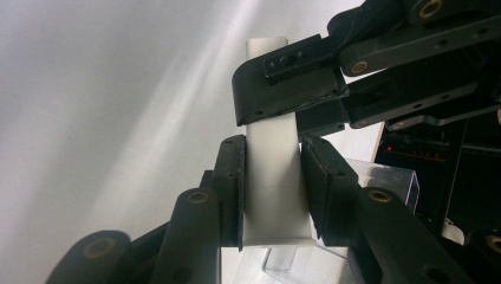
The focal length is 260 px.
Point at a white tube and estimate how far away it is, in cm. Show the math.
Position in the image: (277, 226)
Opposite edges: (260, 122), (279, 245)
Span in pixels = √((279 − 260)² + (245 − 122)²) = 124 px
Actual span ≈ 4.0 cm
Distance from the camera = focal length × actual span / span in pixels = 260 × 4.0 / 124 = 8.4 cm
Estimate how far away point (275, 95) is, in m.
0.090
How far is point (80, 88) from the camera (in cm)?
11.3
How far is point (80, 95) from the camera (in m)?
0.114
